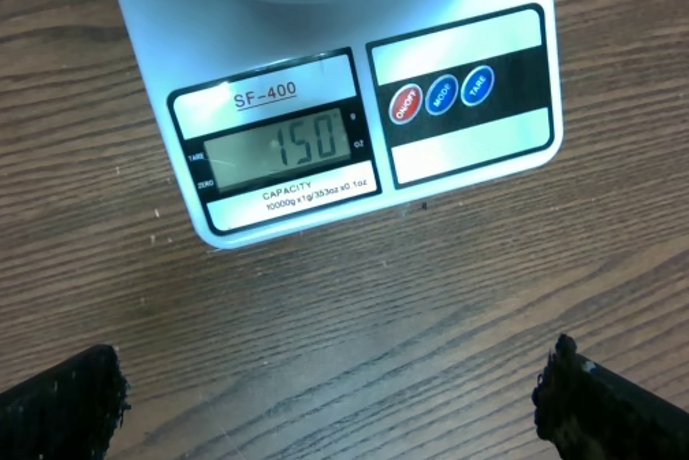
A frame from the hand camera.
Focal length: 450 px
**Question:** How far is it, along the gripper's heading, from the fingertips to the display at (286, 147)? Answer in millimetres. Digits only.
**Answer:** 89

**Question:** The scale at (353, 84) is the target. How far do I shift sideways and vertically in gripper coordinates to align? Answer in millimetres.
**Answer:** right 5, then up 44

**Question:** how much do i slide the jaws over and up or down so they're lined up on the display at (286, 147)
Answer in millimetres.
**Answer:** left 20, then up 22

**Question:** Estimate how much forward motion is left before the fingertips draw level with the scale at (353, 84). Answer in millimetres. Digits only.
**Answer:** 96

